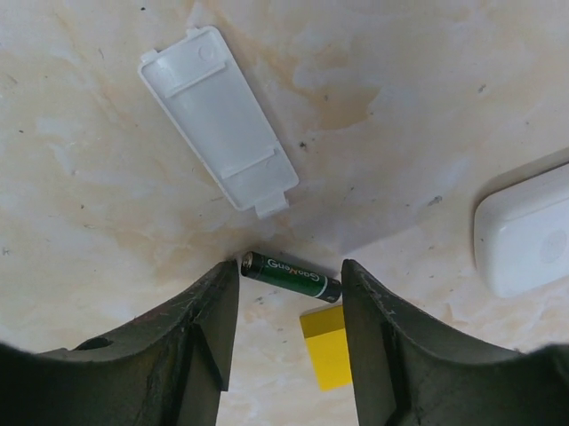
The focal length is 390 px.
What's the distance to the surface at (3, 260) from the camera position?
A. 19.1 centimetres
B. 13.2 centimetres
B.

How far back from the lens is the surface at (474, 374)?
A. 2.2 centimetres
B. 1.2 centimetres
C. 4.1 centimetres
C.

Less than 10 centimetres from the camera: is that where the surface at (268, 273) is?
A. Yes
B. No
B.

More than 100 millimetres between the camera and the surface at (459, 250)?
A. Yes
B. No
A.

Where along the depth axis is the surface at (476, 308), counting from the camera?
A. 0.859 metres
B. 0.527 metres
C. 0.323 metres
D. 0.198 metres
D.

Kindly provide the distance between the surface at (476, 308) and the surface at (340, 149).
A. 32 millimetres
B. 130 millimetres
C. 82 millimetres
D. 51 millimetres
B.

